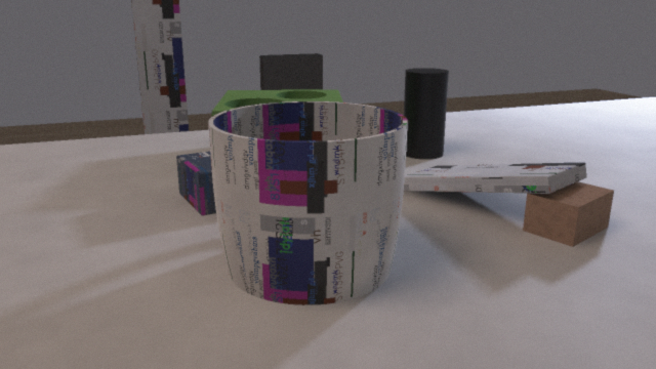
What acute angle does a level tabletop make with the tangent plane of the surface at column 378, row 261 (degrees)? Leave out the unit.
83
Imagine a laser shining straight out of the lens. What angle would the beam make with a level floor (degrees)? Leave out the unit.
18
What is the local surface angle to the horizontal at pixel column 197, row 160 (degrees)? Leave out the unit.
0
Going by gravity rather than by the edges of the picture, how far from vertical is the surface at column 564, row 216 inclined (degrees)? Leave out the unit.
0
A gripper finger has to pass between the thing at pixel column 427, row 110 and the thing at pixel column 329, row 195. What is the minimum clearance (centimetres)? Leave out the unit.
14.8
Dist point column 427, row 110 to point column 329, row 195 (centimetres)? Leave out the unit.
25.9
